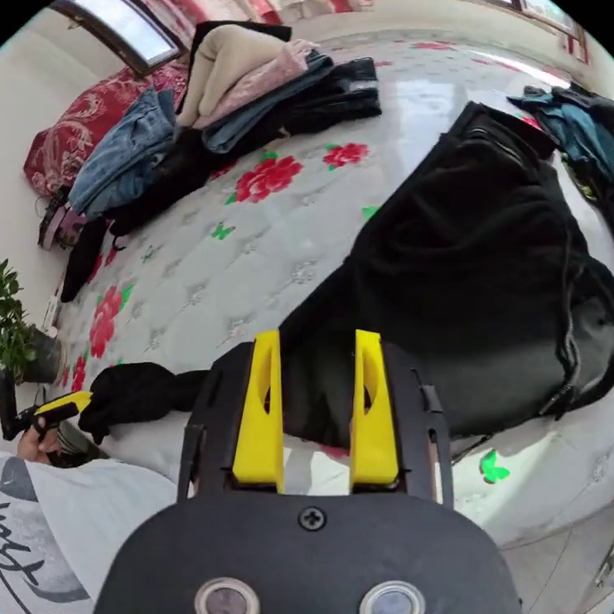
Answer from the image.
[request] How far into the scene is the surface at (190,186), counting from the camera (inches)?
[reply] ~24.6 inches
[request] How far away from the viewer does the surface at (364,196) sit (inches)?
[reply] ~15.0 inches
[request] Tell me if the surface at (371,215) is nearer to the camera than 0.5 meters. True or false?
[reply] true
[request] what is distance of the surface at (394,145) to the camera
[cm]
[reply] ~41.7 centimeters
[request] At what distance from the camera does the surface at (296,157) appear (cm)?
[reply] ~50.3 centimeters
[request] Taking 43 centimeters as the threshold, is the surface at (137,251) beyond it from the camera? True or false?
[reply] true
